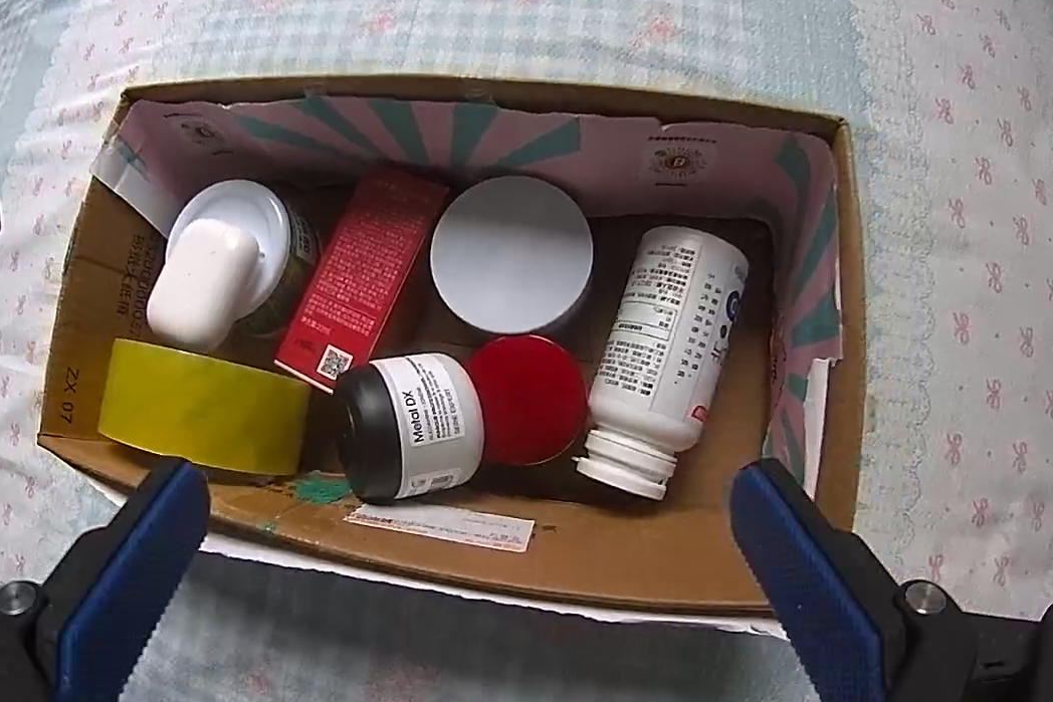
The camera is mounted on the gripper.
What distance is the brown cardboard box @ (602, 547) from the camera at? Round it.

Depth: 0.20m.

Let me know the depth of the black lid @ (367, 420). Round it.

0.21m.

